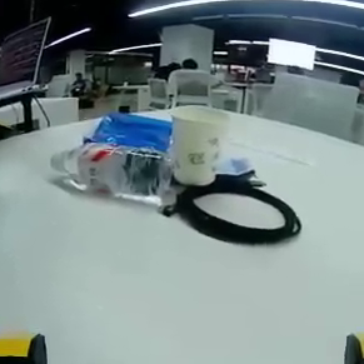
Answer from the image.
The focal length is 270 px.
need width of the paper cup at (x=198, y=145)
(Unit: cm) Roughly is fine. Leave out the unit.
6

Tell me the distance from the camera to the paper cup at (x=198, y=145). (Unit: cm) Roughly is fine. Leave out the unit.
29

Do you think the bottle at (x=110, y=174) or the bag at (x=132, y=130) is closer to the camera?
bottle

